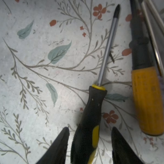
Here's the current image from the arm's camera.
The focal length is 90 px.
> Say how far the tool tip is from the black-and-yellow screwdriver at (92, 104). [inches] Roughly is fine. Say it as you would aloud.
one inch
